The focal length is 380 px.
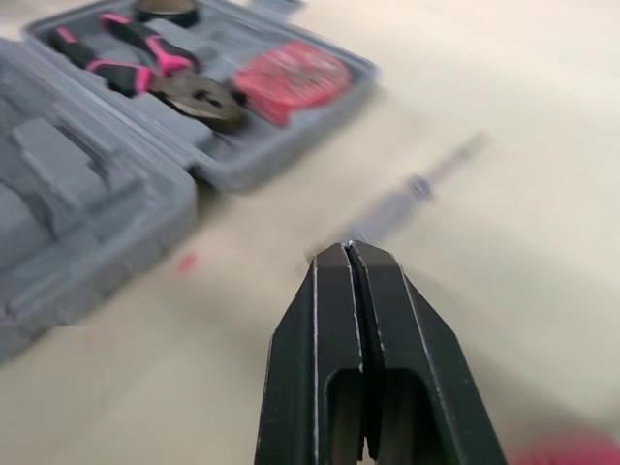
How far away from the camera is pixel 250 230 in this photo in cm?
16.2

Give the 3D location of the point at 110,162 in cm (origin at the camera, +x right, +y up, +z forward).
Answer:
(-9.3, 3.3, 17.4)

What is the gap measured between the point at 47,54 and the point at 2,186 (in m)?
0.101

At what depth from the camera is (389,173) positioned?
7.48 inches

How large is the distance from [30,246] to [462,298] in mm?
166

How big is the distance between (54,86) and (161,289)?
14.4 cm

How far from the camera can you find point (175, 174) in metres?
0.160

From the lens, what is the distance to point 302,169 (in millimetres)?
191

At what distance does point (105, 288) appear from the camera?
138 millimetres

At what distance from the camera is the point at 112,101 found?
7.57 inches

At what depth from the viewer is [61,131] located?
0.631 feet

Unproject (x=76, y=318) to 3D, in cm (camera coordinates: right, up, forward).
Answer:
(-8.4, -3.0, 13.3)

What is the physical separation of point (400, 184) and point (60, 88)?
0.619 ft

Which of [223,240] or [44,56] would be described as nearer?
[223,240]

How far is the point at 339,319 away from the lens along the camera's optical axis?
0.208 ft

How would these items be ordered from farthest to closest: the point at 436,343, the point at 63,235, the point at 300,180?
1. the point at 300,180
2. the point at 63,235
3. the point at 436,343

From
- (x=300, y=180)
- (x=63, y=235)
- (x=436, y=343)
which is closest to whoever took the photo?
(x=436, y=343)

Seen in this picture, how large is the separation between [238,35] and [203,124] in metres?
0.103

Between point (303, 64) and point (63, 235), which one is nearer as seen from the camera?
point (63, 235)

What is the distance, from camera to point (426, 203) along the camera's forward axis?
0.177m

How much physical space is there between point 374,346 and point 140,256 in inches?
4.43

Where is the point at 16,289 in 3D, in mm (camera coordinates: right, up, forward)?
(-102, -19, 129)
